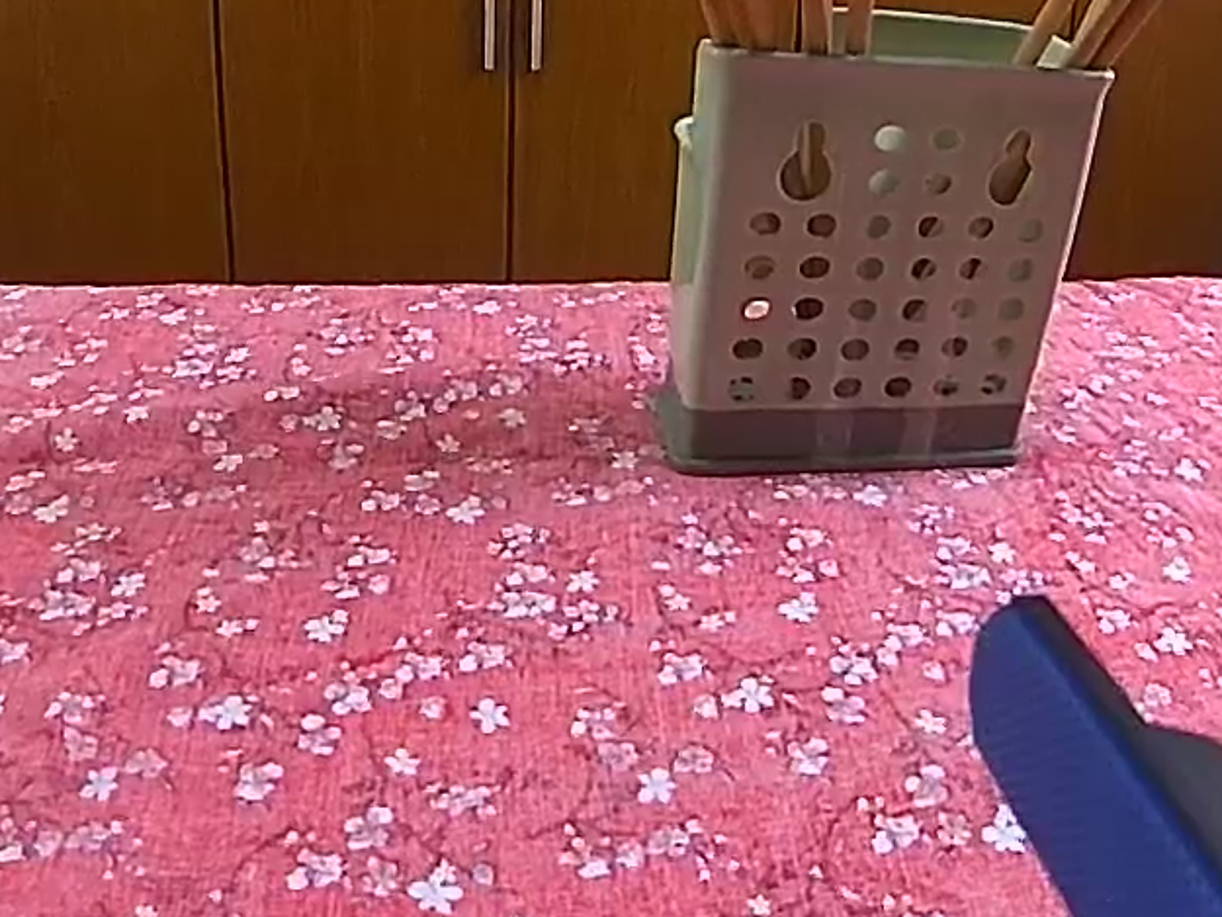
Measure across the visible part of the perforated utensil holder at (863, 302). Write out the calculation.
Actual size ≈ 15.2 cm
Edge pixels: (861, 468), (901, 14)
Size in pixels = √((901 − 861)² + (468 − 14)²) = 456 px
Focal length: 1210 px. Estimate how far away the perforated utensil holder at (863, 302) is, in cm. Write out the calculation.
Depth = focal length × actual size / size in pixels = 1210 × 15.2 / 456 = 40.3 cm
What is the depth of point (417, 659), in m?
0.30
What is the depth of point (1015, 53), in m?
0.37
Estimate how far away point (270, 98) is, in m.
1.51
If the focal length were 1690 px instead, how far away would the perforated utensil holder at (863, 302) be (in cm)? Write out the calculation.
Depth = focal length × actual size / size in pixels = 1690 × 15.2 / 456 = 56.3 cm
